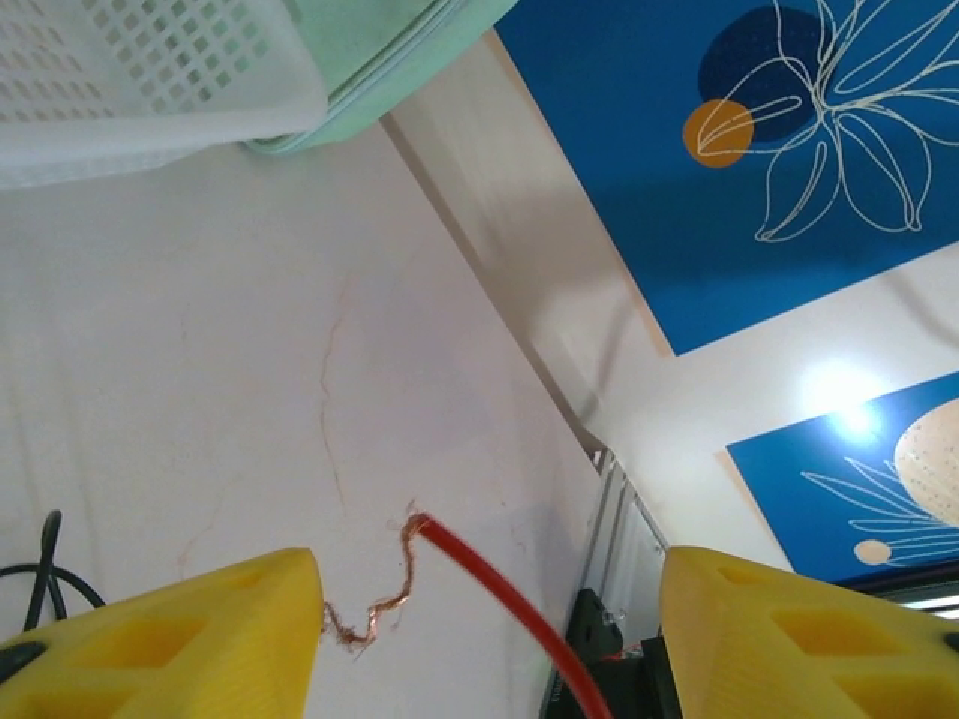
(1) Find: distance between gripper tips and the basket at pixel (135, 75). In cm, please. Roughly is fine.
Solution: about 36 cm
